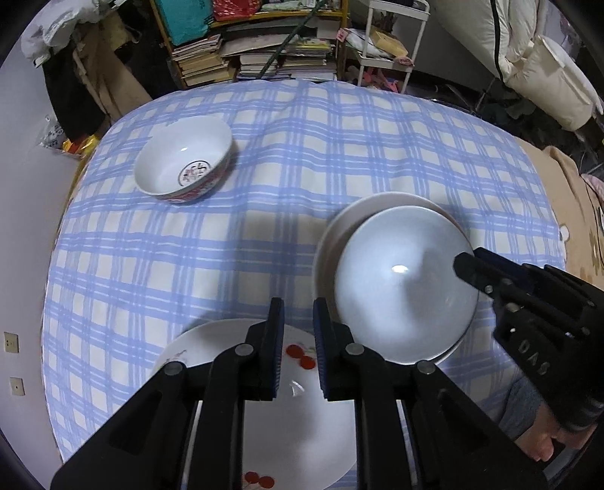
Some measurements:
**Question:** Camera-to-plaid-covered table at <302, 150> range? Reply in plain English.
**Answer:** Close to 24.9 cm.

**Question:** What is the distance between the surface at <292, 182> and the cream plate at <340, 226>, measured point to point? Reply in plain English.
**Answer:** Around 9.8 cm, point to point.

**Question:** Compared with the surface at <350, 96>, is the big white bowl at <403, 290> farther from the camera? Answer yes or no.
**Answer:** no

